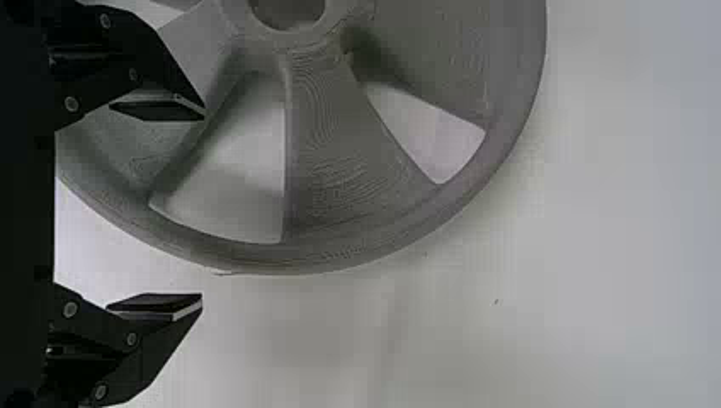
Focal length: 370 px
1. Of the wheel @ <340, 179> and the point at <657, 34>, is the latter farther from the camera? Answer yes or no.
yes
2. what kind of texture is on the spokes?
They have fine, wavy contour lines, like layer lines from 3D printing.
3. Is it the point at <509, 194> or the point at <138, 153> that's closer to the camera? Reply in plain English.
The point at <138, 153> is in front.
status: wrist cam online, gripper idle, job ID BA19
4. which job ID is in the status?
Job ID BA19
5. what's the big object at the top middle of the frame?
It's a spoked wheel, or a wheel-shaped part.
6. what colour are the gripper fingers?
The gripper fingers are black.
